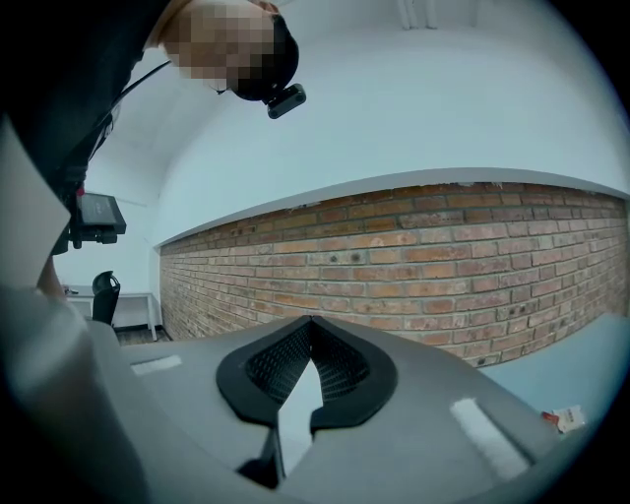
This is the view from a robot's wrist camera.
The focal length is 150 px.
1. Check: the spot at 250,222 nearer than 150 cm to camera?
yes
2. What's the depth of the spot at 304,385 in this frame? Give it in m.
0.387 m
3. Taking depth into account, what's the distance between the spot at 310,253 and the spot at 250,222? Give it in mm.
394 mm
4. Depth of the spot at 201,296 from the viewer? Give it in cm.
92.2 cm
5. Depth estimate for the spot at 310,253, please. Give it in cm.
57.4 cm
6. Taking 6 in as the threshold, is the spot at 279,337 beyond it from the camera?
no
